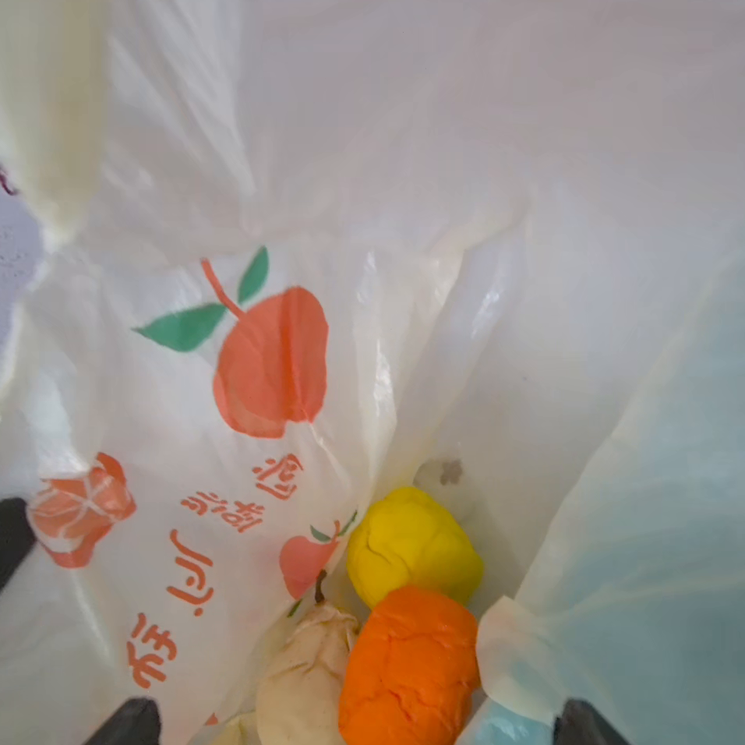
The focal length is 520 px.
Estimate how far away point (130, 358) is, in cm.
16.0
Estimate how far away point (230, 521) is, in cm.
22.9
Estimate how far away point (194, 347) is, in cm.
16.3
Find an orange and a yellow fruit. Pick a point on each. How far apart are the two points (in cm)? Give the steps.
Orange: at (412, 680), depth ~ 21.3 cm
Yellow fruit: at (407, 547), depth ~ 25.5 cm
Difference across the image ~ 4.2 cm
Depth difference = 25.5 - 21.3 = 4.2 cm
Total distance = sqrt(difference across the image**2 + depth difference**2) = sqrt(4.2**2 + 4.2**2) = 5.9 cm
